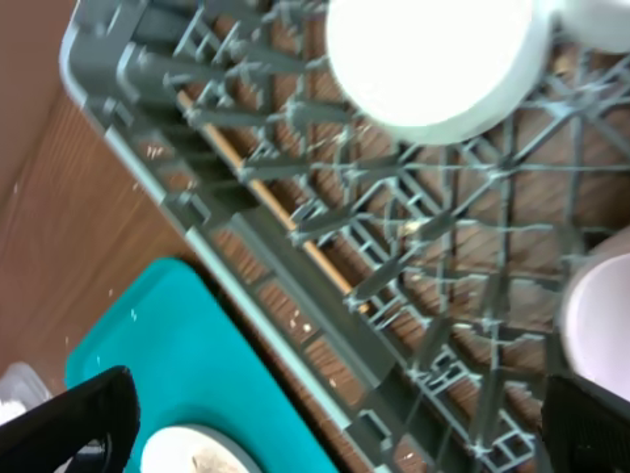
Operator: does the rack wall at (251, 250) exceed 50 cm in distance from the camera
Robot: No
Operator: Which sits closer to the camera, point (12, 369) or point (293, 210), in this frame?
Robot: point (293, 210)
Operator: Which lies at a shorter distance from the camera: point (456, 200) or point (3, 84)?
Robot: point (456, 200)
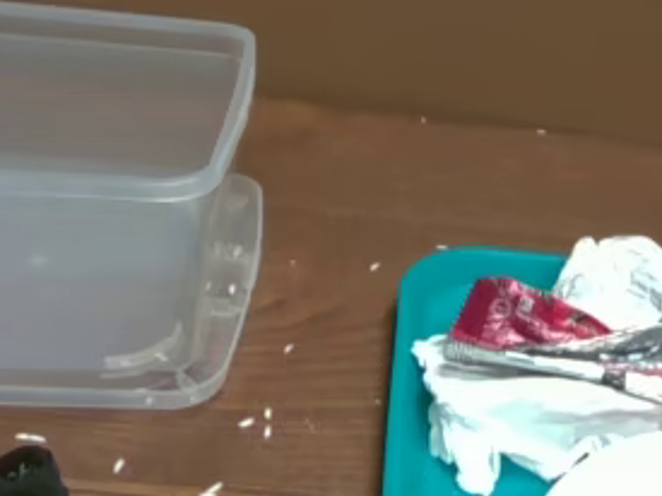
Operator: does the wrapper at (566, 331) exceed 20 cm in distance from the camera
Robot: Yes
Operator: Which sits closer to the camera, point (468, 179) or point (547, 372), in this frame?
Robot: point (547, 372)
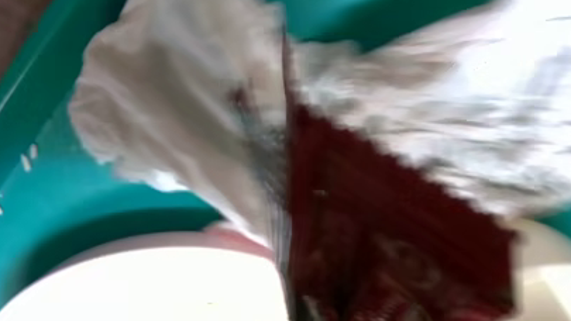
Operator: does point (59, 69) exceed 10 cm in distance from the camera
Robot: Yes
Operator: Which sits closer to the camera, point (150, 271) or point (302, 68), in this frame?
Robot: point (302, 68)
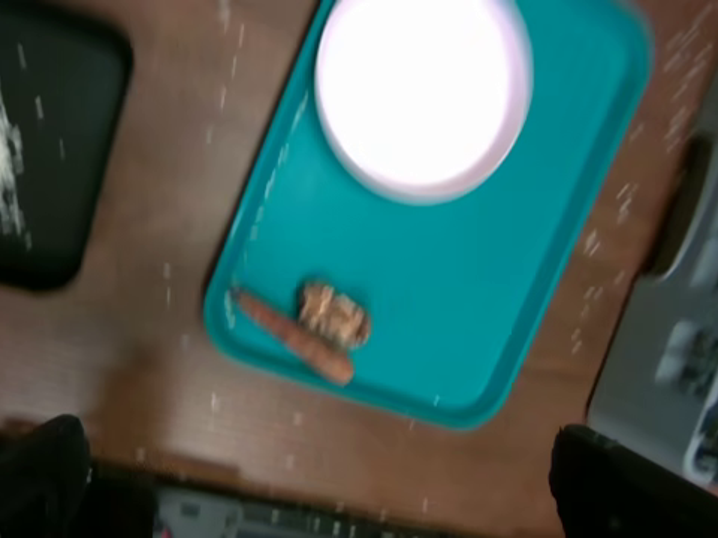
Operator: does point (84, 374) exceed 20 cm in distance from the camera
Robot: Yes
Operator: Which sits closer to the camera, the black tray at (81, 150) or point (299, 495), in this frame?
Robot: black tray at (81, 150)
